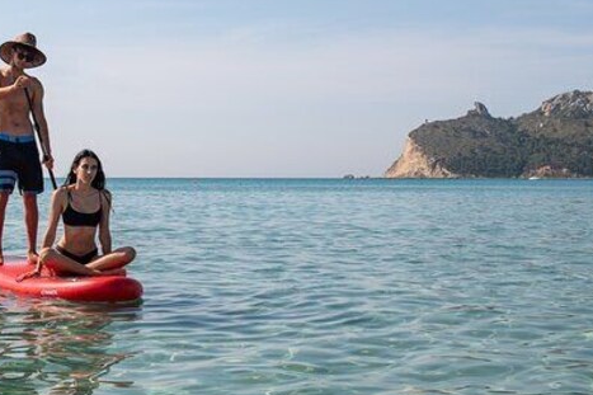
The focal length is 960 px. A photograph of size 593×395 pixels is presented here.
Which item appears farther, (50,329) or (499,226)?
(499,226)

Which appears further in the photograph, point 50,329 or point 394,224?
point 394,224

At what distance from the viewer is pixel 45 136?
37.7ft

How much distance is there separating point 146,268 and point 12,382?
28.5ft

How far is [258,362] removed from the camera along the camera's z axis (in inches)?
286

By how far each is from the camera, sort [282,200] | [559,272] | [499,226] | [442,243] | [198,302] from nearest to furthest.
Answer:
1. [198,302]
2. [559,272]
3. [442,243]
4. [499,226]
5. [282,200]

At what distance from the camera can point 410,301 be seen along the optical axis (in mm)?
10893

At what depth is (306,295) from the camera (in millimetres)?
11414

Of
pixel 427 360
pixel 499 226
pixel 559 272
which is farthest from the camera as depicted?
pixel 499 226

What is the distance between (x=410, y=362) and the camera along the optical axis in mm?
7361

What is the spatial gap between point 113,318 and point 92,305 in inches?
27.5

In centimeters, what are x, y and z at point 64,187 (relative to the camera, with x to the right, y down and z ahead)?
(-251, -11, 1022)

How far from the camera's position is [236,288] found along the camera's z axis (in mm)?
12070

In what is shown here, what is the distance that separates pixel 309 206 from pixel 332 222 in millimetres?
19319

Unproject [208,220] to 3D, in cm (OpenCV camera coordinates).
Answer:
(-300, 78, 3267)

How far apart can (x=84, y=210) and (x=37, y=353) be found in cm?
325

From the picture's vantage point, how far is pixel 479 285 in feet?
41.5

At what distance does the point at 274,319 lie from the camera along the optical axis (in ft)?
31.2

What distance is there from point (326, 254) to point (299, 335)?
906cm

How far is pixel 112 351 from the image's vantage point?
24.7ft

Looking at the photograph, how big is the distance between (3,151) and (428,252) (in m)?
9.40

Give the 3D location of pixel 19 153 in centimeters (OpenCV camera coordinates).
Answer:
(-335, -54, 1139)

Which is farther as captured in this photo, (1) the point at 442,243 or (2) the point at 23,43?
(1) the point at 442,243
